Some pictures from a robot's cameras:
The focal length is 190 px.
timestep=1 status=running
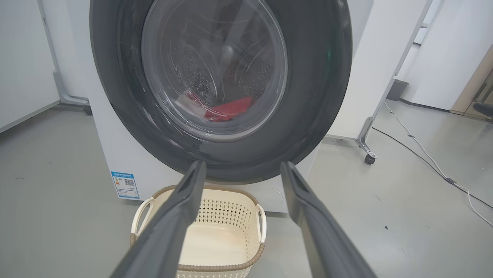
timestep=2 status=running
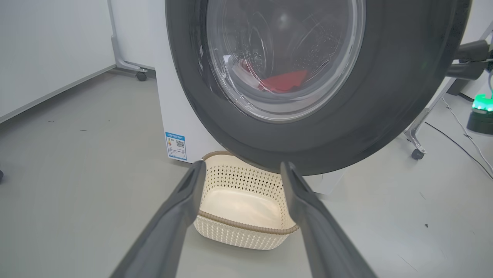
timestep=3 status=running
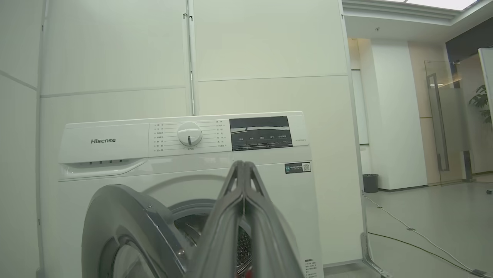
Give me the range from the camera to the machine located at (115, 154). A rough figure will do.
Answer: 407 mm
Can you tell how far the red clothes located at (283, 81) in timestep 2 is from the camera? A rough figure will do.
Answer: 495 mm
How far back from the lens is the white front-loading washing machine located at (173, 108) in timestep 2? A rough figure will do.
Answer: 542 mm
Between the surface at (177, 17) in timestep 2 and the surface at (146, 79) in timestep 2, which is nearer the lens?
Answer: the surface at (177, 17) in timestep 2
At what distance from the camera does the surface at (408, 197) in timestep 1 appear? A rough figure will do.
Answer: 902 mm
